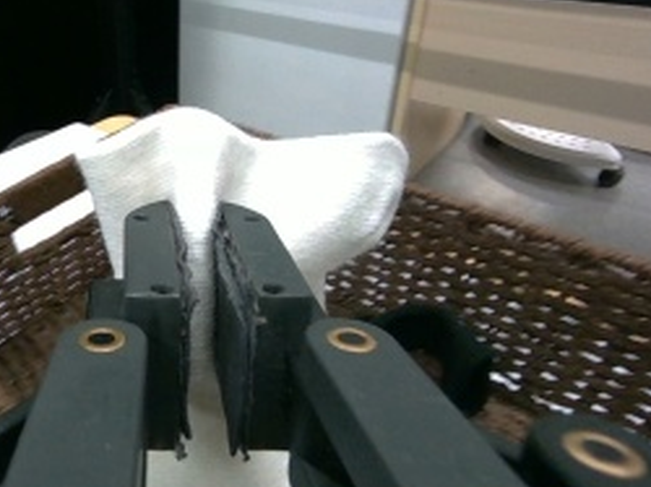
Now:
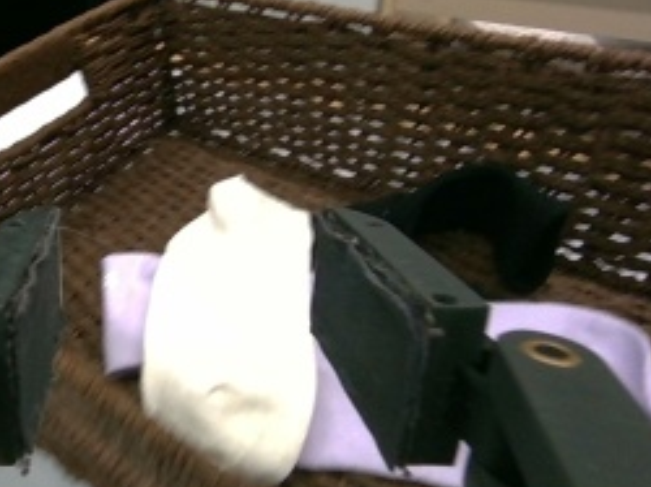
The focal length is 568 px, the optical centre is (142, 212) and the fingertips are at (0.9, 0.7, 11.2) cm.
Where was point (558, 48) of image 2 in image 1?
[493, 215]
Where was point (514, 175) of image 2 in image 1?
[456, 311]
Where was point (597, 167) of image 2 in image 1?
[527, 316]
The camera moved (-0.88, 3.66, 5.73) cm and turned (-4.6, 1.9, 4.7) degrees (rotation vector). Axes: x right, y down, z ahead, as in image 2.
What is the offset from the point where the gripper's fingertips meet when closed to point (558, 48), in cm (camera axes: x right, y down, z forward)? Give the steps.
Same point in image 1: (493, 215)
Lens distortion: small
Without the rotation = (493, 215) rotated by (4.6, -1.9, -4.7) degrees = (466, 142)
Shift in y = 142 - 48 = 94 px
Pixels from centre = 142 - 212 = -70 px
Depth = (focal length * move down - pixels from centre * move ahead) / shift = (568 * 3.66 - (-70) * 5.73) / 94 = (2078.88 - (-401.1)) / 94 = 2479.98 / 94 = 26.4 cm
Right of the camera ≈ 19.6 cm
Down from the camera ≈ -7.7 cm
Offset = (right, down, depth) - fingertips = (19.6, -7.7, 26.4) - (0.9, 0.7, 11.2) = (18.7, -8.4, 15.2) cm
If I closed now, would that point be between the fingertips? no
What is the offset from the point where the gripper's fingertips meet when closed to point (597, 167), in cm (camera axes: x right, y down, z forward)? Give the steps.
Same point in image 1: (527, 316)
Lens distortion: small
Without the rotation = (527, 316) rotated by (4.6, -1.9, -4.7) degrees = (502, 238)
Shift in x = 502 - 597 = -95 px
Pixels from centre = 502 - 142 = 360 px
Depth = (focal length * move right - pixels from centre * move ahead) / shift = (568 * (-0.88) - 360 * 5.73) / (-95) = (-499.84 - 2062.8) / (-95) = -2562.64 / (-95) = 27.0 cm
Right of the camera ≈ 21.9 cm
Down from the camera ≈ -2.2 cm
Offset = (right, down, depth) - fingertips = (21.9, -2.2, 27.0) - (0.9, 0.7, 11.2) = (21.0, -2.9, 15.8) cm
If I closed now, would that point be between the fingertips? no
